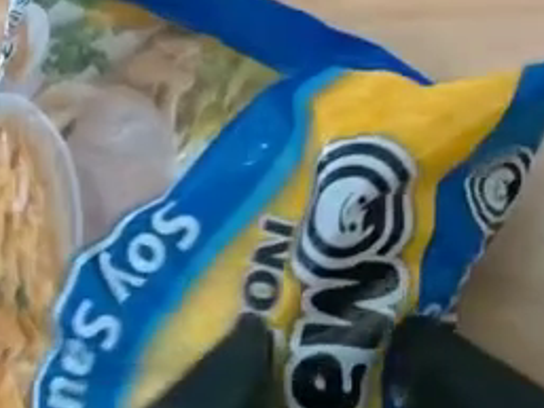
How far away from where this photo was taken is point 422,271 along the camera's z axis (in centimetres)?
9.7

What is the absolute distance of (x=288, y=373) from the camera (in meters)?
0.092

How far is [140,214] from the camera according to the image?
4.44 inches

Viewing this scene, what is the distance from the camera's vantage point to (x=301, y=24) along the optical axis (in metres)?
0.120

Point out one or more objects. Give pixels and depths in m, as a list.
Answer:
- blue-and-yellow Soy Sauce packet (244,220): 0.104 m

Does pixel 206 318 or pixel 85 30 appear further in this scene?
pixel 85 30

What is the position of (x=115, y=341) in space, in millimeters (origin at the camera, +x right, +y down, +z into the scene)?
(-25, 22, 109)

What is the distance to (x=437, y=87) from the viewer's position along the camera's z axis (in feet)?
0.323

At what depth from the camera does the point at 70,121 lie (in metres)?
0.125

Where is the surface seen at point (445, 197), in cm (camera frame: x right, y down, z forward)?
(2.5, -0.1, 9.7)

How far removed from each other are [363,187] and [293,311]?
0.020 m

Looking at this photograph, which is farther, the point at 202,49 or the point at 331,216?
the point at 202,49

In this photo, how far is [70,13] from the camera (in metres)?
0.130

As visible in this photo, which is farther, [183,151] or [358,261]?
[183,151]

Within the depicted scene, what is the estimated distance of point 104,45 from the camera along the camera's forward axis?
12.7 centimetres

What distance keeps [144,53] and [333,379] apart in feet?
0.225

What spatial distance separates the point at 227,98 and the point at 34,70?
0.038 m

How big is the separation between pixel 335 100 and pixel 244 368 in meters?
0.042
